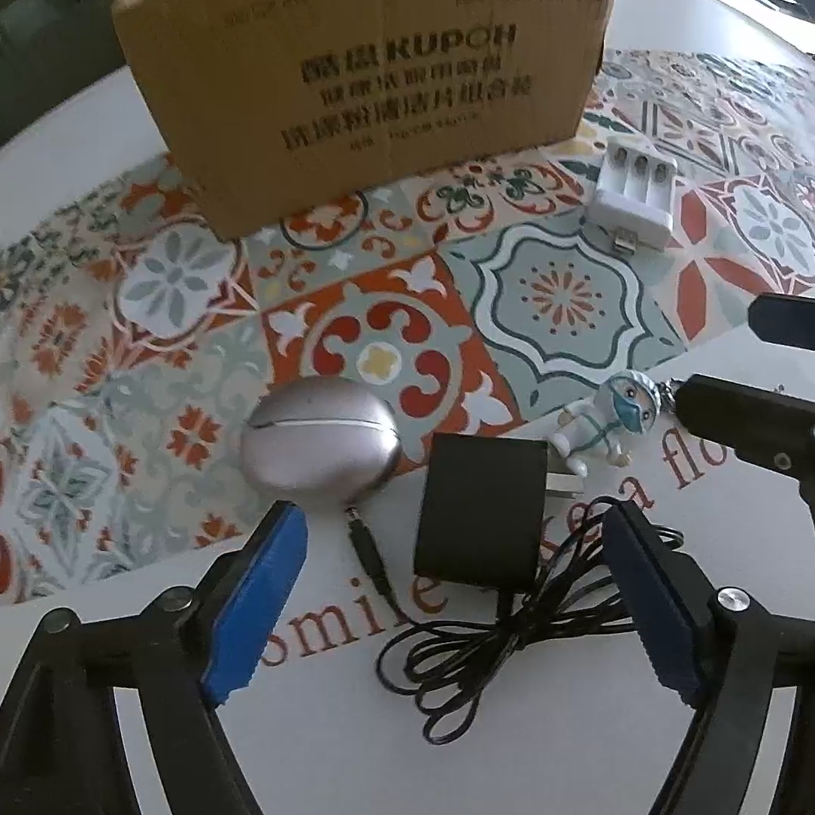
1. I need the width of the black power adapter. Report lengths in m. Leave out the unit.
0.040
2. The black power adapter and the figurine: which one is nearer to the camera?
black power adapter
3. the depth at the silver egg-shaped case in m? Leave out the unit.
0.155
